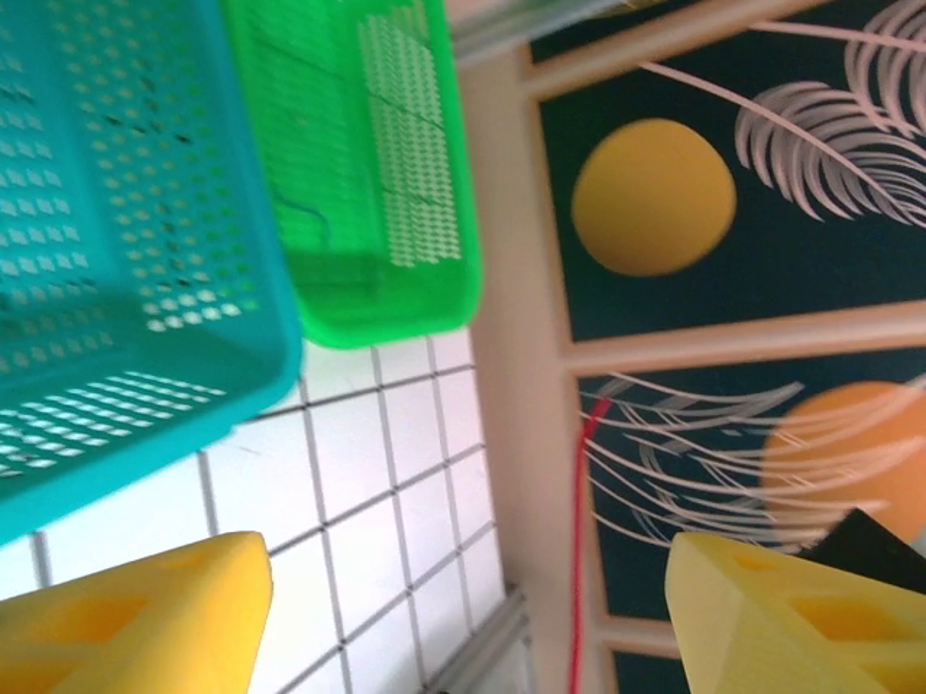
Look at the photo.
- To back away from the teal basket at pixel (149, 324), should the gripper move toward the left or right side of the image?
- Right
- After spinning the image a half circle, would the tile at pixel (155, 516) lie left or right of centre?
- Right
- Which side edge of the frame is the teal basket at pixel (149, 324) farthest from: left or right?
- Right
